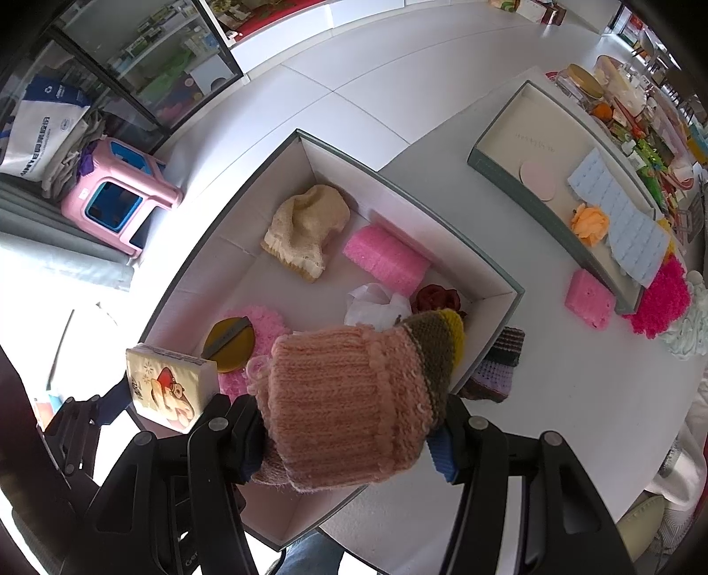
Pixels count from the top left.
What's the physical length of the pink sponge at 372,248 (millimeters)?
around 66 millimeters
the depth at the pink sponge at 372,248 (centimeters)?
around 21.3 centimeters
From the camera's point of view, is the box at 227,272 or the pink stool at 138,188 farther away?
the pink stool
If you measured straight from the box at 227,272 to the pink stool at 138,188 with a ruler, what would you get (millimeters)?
around 894 millimeters
